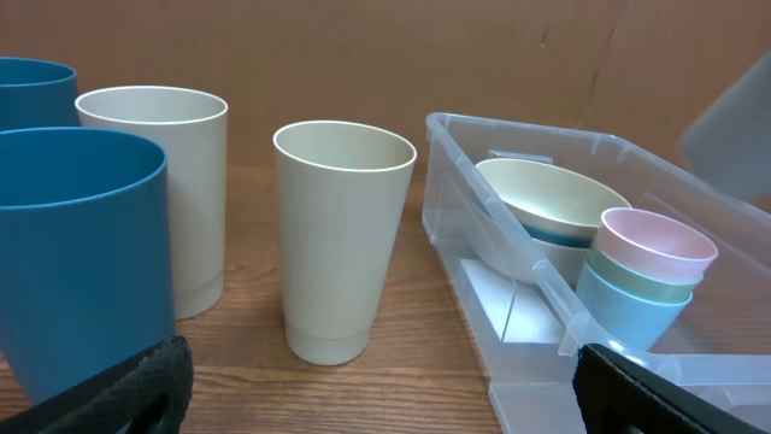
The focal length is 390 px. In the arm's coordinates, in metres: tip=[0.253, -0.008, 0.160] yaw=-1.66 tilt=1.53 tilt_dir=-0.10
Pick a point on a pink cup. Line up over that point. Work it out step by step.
Pink cup: pixel (672, 245)
Going straight down, the gripper lands: below the image
Offset right in the image ≈ 0.234 m
Offset up in the image ≈ 0.187 m
Image right, in the arm's axes = (cos(yaw), sin(yaw)) = (cos(-1.66), sin(-1.66)) = (-0.089, -0.996)
Image up, in the arm's axes = (-sin(yaw), cos(yaw)) = (0.996, -0.089)
Move = offset right × image right + offset up × image up = 0.234 × (-0.089, -0.996) + 0.187 × (0.996, -0.089) = (0.165, -0.250) m
New position = tip + move = (0.253, -0.008) + (0.165, -0.250) = (0.418, -0.258) m
Distance to move = √(0.165² + (-0.250)²) = 0.300 m
Lined up already (within 0.02 m)? 0.300 ≥ 0.02, so no
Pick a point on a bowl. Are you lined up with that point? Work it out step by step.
Bowl: pixel (659, 291)
Going straight down, the gripper lands: below the image
Offset right in the image ≈ 0.208 m
Offset up in the image ≈ 0.149 m
Image right, in the arm's axes = (cos(yaw), sin(yaw)) = (cos(-1.66), sin(-1.66)) = (-0.089, -0.996)
Image up, in the arm's axes = (-sin(yaw), cos(yaw)) = (0.996, -0.089)
Move = offset right × image right + offset up × image up = 0.208 × (-0.089, -0.996) + 0.149 × (0.996, -0.089) = (0.130, -0.220) m
New position = tip + move = (0.253, -0.008) + (0.130, -0.220) = (0.383, -0.228) m
Distance to move = √(0.130² + (-0.220)²) = 0.256 m
Lined up (within 0.02 m)? 0.256 ≥ 0.02, so no
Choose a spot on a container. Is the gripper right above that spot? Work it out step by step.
Container: pixel (531, 321)
Going straight down, the gripper lands: below the image
Offset right in the image ≈ 0.103 m
Offset up in the image ≈ 0.112 m
Image right, in the arm's axes = (cos(yaw), sin(yaw)) = (cos(-1.66), sin(-1.66)) = (-0.089, -0.996)
Image up, in the arm's axes = (-sin(yaw), cos(yaw)) = (0.996, -0.089)
Move = offset right × image right + offset up × image up = 0.103 × (-0.089, -0.996) + 0.112 × (0.996, -0.089) = (0.102, -0.113) m
New position = tip + move = (0.253, -0.008) + (0.102, -0.113) = (0.355, -0.121) m
Distance to move = √(0.102² + (-0.113)²) = 0.152 m
Lined up (within 0.02 m)? 0.152 ≥ 0.02, so no
